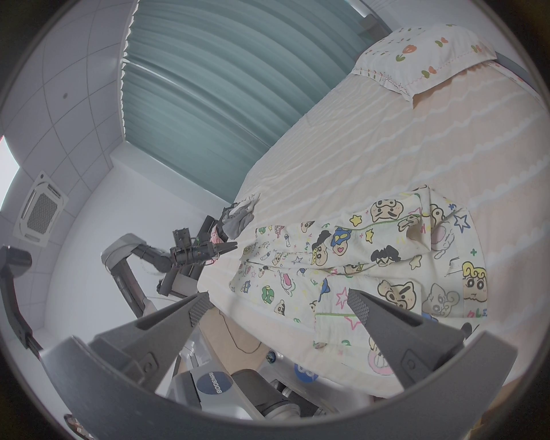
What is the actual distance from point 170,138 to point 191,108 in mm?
742

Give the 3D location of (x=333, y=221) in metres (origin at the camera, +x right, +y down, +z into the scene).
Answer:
(0.122, 0.002, 0.298)

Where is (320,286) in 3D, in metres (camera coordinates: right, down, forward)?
(0.071, 0.102, 0.211)

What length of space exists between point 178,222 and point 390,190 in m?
2.91

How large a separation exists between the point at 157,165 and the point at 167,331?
10.896ft

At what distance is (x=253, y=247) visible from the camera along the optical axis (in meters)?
0.53

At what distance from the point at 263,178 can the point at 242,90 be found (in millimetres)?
1074

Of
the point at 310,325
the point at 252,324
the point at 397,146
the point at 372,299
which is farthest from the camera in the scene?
the point at 252,324

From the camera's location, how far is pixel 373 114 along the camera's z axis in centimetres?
34.0

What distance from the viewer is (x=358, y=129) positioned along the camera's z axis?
373mm

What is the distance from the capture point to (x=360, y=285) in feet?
0.53

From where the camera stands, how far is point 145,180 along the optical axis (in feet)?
6.97

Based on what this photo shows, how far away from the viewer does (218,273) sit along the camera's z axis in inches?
30.67

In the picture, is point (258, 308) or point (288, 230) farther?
point (288, 230)

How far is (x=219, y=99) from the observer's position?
128.2 centimetres

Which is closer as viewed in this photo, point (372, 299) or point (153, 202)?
point (372, 299)

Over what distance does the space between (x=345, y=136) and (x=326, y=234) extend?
35.2cm

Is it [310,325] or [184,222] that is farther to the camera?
[184,222]

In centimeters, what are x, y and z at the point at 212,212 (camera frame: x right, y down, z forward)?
(-120.1, -16.0, 276.7)

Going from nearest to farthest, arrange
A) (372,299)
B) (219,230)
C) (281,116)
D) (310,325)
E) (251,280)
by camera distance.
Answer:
1. (372,299)
2. (310,325)
3. (251,280)
4. (219,230)
5. (281,116)

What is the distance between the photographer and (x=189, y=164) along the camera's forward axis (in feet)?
7.30

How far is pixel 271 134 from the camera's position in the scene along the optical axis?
1553 millimetres

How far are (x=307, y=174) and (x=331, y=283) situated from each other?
40.0 centimetres
